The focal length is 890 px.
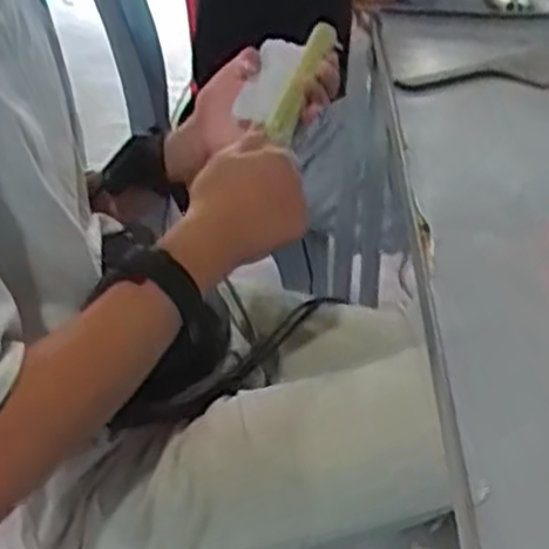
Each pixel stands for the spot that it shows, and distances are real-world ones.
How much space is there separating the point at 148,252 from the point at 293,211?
0.377 ft

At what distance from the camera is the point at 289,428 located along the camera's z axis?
0.709 meters

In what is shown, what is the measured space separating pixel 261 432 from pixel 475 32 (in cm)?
52.0

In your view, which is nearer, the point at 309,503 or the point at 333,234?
the point at 309,503

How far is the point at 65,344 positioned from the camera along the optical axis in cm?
58.3

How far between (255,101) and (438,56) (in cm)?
24.8

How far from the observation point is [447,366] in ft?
1.390

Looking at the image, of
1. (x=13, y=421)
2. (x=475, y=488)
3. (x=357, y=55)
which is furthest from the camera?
(x=357, y=55)

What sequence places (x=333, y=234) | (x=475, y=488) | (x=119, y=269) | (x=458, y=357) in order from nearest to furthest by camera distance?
1. (x=475, y=488)
2. (x=458, y=357)
3. (x=119, y=269)
4. (x=333, y=234)

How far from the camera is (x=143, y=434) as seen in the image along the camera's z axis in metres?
0.747

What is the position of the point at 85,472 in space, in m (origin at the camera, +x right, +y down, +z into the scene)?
(-0.148, 0.155, 0.706)

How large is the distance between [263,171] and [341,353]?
11.34 inches

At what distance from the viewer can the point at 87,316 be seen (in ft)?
2.000

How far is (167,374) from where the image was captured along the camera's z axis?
74.1 centimetres

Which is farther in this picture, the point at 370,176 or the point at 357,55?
the point at 370,176

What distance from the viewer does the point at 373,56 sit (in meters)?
1.086

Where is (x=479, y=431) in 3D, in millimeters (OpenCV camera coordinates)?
(89, 68, 381)

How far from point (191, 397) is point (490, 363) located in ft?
1.271

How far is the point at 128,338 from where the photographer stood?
58.6 centimetres

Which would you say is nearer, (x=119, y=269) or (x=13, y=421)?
(x=13, y=421)

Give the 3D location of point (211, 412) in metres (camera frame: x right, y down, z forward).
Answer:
(-0.053, 0.117, 0.760)

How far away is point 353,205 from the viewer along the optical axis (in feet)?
4.392

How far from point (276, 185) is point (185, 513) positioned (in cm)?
26.1
